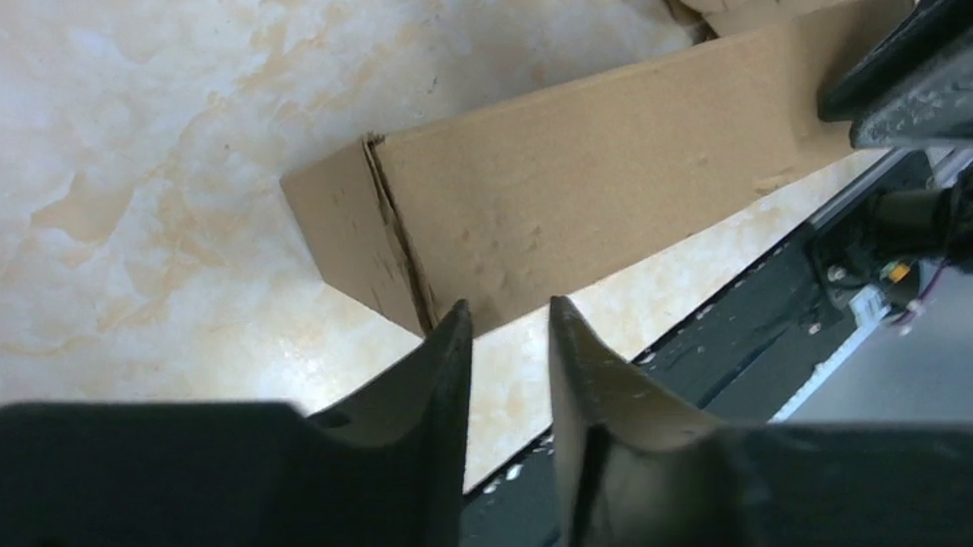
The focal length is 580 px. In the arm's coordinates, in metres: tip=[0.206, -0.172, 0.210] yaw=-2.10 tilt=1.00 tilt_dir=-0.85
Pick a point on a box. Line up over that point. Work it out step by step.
Box: at (489, 207)
Where the gripper would land: (491, 307)
Gap right in the picture ~ -0.001 m
Gap up in the picture ~ 0.028 m
Picture right, in the arm's axes = (cos(yaw), sin(yaw)) = (cos(-2.10), sin(-2.10)) = (-0.505, -0.863)
Picture up, in the arm's axes = (-sin(yaw), cos(yaw)) = (0.863, -0.505)
Move = gap right * picture right + gap up * picture up = -0.001 * (-0.505, -0.863) + 0.028 * (0.863, -0.505) = (0.025, -0.013) m
Goal = tip + move = (0.206, -0.172) + (0.025, -0.013) = (0.231, -0.185) m
Distance to move = sqrt(0.025**2 + (-0.013)**2) = 0.028 m
Lined up before the move (within 0.02 m)? 0.028 >= 0.02, so no
